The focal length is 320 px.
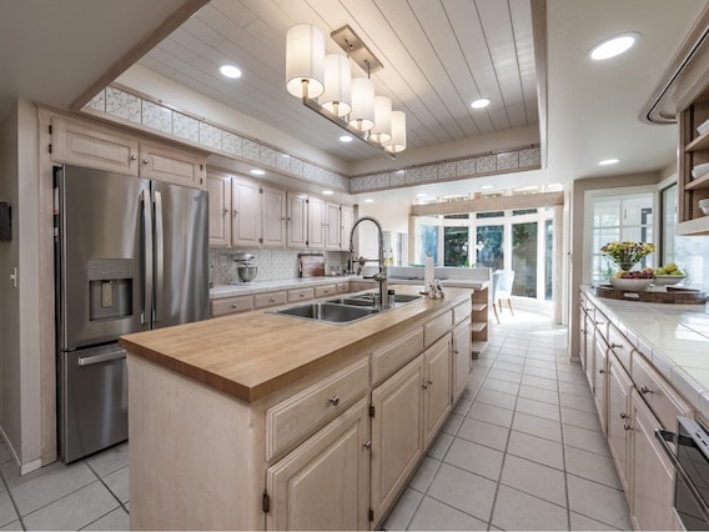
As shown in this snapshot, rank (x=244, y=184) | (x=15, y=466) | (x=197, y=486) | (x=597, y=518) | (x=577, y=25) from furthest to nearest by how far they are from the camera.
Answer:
(x=244, y=184) > (x=15, y=466) > (x=597, y=518) > (x=577, y=25) > (x=197, y=486)

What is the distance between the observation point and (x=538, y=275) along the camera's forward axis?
294 inches

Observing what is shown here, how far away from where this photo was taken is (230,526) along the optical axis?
0.90 meters

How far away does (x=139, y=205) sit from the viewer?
7.16ft

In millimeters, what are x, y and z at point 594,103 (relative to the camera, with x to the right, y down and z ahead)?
(1432, -974, 1985)

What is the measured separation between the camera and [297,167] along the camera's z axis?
151 inches

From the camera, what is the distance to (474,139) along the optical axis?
388cm

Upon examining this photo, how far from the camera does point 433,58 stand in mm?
2393

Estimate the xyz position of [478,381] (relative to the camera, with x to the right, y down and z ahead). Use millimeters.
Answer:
(1246, 1165, 3315)

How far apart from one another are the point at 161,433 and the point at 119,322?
4.35 ft

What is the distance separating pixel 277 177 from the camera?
3741mm

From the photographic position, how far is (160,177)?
2.44m

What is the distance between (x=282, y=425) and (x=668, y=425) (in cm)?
126

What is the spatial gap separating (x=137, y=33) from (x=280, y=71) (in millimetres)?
1341

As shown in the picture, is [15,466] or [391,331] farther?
[15,466]

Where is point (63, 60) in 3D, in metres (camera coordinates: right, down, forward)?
(-1.40, -0.99, 1.52)

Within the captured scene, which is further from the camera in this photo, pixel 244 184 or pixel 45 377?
pixel 244 184

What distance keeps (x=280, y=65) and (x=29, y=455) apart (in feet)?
9.94

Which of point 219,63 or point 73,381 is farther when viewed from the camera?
point 219,63

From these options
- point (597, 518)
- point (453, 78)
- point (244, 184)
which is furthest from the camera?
point (244, 184)

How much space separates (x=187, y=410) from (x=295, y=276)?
12.4ft

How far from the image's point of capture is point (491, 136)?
3.77 m

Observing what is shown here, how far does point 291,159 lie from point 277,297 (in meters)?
1.61
